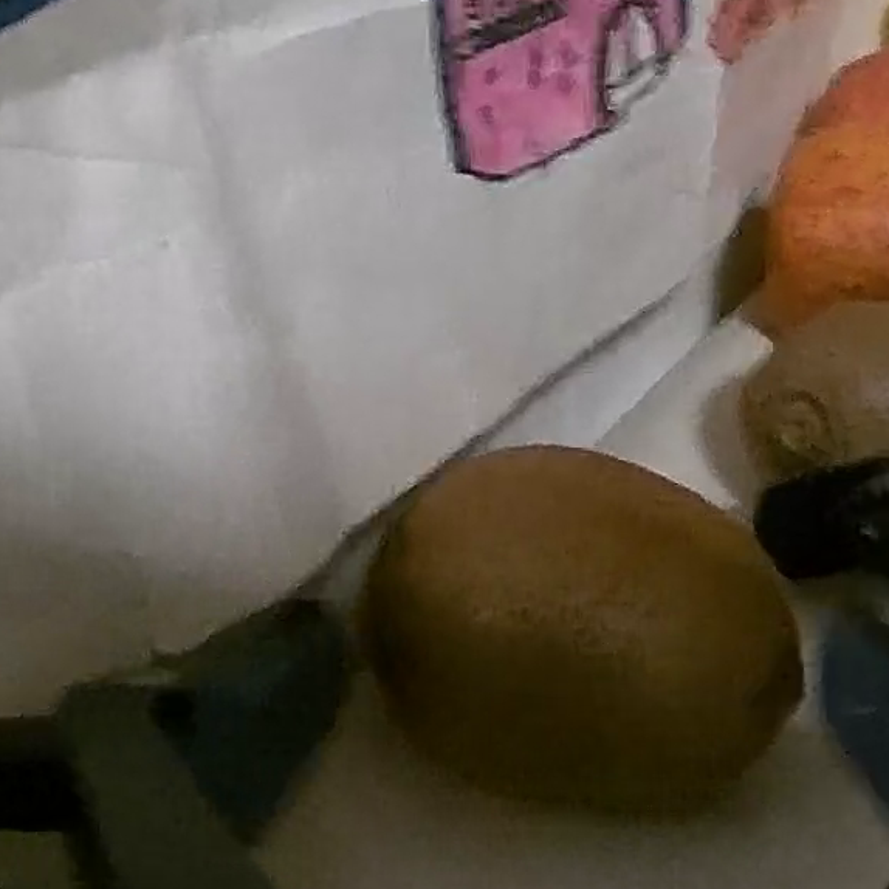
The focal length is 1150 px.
> Could you estimate how far the round brownish fruit located at (581, 637) is from the camera?
5.7 inches
> What gripper opening do I need for the round brownish fruit located at (581, 637)?
2.4 inches
